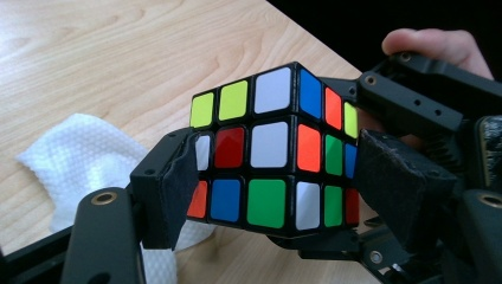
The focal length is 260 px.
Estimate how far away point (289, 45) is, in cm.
36.7
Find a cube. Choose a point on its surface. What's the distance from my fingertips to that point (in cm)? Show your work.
Where the fingertips would meet: at (273, 146), depth: about 11.2 cm
Cube: at (274, 122), depth: about 9.5 cm
Forward = object depth - fingertip depth = 9.5 - 11.2 = -1.7 cm
Right of the fingertips: about -0.1 cm
Down from the fingertips: about -0.9 cm
Total distance = sqrt(forward^2 + right^2 + down^2) = sqrt((-1.7)^2 + (-0.1)^2 + (-0.9)^2) = 1.9 cm
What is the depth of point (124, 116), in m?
0.200
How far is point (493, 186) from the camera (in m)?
0.101
